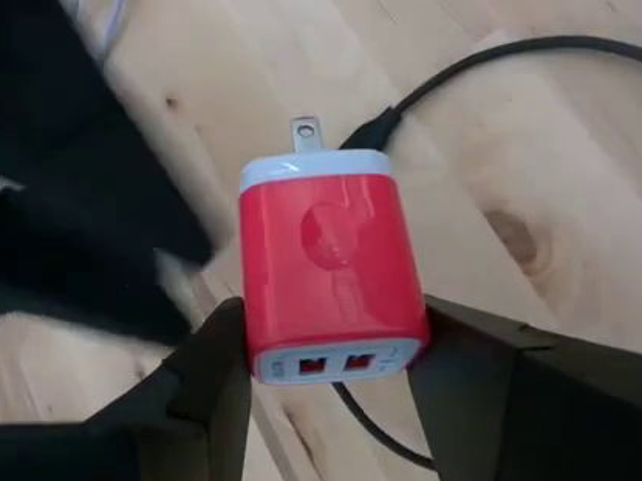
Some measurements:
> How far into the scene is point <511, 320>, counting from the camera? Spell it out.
Nine centimetres.
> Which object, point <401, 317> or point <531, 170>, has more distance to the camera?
Point <531, 170>.
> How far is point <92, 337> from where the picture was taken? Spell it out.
Twenty-seven centimetres.
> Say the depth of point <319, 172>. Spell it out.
Nine centimetres.
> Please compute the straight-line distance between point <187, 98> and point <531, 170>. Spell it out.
Sixteen centimetres.
